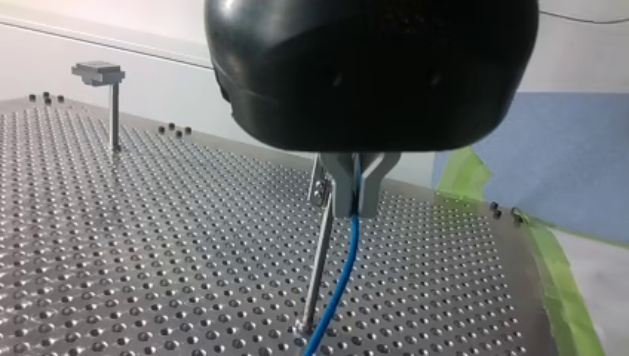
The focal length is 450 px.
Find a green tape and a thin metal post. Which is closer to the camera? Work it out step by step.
Green tape: pixel (466, 174), depth ≈ 70.6 cm
Thin metal post: pixel (304, 325), depth ≈ 34.0 cm
Compare the depths: 34.0 < 70.6
Closer to the camera: thin metal post
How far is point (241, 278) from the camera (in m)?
0.392
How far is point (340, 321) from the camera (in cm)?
36.1
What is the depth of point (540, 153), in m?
0.919
